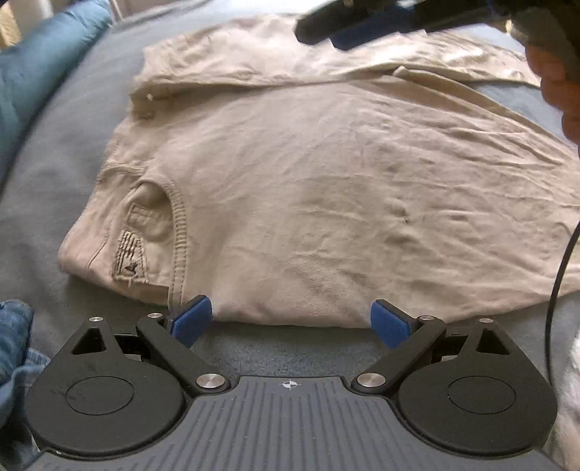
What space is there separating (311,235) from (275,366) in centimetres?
7.7

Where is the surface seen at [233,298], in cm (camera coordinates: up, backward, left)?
(-3.4, -13.7, 3.0)

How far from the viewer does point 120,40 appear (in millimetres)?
378

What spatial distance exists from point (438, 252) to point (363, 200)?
60 millimetres

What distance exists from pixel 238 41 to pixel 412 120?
9.86 inches

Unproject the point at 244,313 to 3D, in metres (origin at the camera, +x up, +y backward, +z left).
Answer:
(-0.041, -0.136, 0.024)

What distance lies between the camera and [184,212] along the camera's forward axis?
157mm

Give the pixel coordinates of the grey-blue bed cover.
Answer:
[54, 163]

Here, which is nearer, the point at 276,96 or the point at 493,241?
the point at 493,241

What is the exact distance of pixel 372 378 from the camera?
6.0 cm

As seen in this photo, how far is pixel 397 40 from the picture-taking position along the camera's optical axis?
28.7 centimetres

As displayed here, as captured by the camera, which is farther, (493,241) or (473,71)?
(473,71)

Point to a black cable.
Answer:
(556, 287)

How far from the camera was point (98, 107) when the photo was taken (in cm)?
24.6

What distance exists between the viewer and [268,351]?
0.443ft

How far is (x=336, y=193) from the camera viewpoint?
16.9 cm

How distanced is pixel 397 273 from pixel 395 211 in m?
0.042

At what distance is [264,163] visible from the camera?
0.582 ft

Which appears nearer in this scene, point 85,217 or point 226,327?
point 226,327
